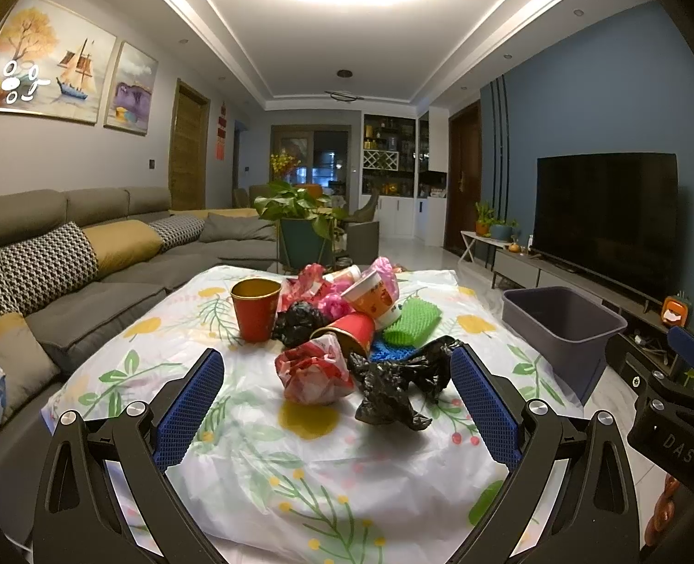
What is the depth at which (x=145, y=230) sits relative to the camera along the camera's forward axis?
1.502m

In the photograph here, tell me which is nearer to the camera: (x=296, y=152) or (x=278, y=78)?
(x=278, y=78)

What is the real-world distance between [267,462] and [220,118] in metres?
4.386

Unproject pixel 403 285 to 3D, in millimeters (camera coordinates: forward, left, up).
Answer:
(646, -132, -9)

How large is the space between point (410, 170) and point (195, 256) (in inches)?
172.33

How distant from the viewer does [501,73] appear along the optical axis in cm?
224.8

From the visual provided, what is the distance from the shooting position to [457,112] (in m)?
3.636

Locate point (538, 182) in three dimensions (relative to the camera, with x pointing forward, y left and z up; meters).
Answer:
(1.932, -1.681, 0.853)

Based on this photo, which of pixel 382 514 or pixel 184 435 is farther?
pixel 382 514

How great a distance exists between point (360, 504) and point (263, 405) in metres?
0.155

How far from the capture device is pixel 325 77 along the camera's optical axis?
11.142 ft

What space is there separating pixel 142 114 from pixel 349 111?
150.12 inches

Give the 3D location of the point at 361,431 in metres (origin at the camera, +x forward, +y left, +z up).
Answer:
(0.267, -0.016, -0.158)

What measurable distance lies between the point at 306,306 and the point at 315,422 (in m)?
0.177

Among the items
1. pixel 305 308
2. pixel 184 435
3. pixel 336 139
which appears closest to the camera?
pixel 184 435

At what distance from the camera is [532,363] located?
0.352m

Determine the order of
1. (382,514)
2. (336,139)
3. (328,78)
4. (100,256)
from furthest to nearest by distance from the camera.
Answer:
(336,139), (328,78), (100,256), (382,514)

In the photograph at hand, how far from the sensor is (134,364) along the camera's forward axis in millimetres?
299

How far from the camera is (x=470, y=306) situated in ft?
1.768

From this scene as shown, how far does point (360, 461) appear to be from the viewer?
0.768 ft

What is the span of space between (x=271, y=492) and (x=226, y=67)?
384.6 centimetres

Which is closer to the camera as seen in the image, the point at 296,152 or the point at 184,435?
the point at 184,435

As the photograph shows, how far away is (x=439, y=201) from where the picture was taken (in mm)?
4495
